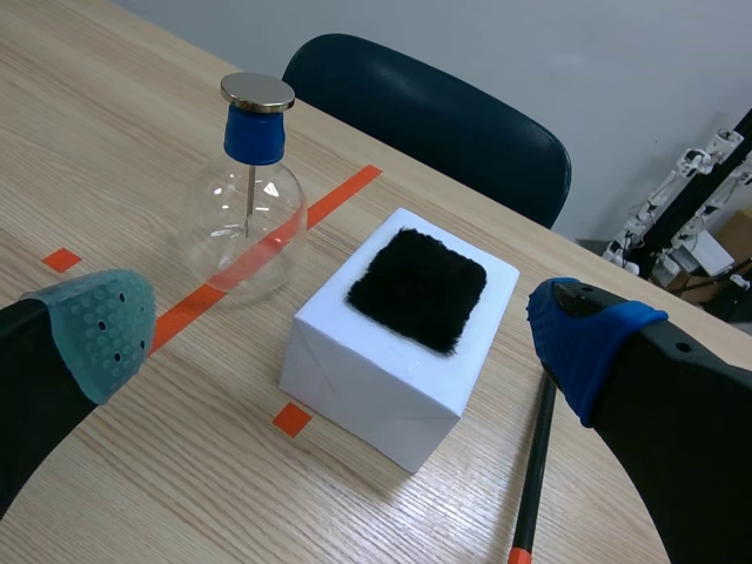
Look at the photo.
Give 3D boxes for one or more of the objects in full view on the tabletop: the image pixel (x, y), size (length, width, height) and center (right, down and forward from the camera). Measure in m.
white box: [402, 397]; [0.149, 0.109, 0.082]; [0.020, 0.035, 0.334] m
black rod: [526, 517]; [0.126, 0.018, 0.027]; [0.107, 0.127, 0.316] m

